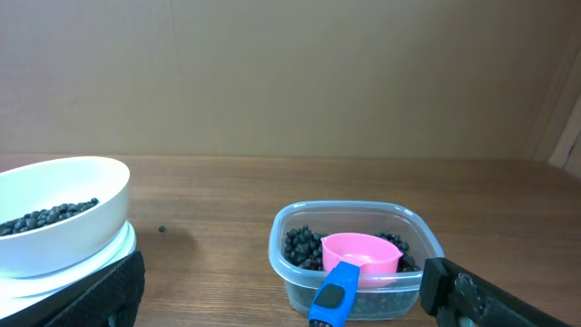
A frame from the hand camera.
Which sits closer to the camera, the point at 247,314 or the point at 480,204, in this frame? The point at 247,314
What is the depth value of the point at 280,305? 30.1 cm
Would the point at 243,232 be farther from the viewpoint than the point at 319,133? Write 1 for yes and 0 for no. 0
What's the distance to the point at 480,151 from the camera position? 62.8 cm
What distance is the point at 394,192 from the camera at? 50.7 cm
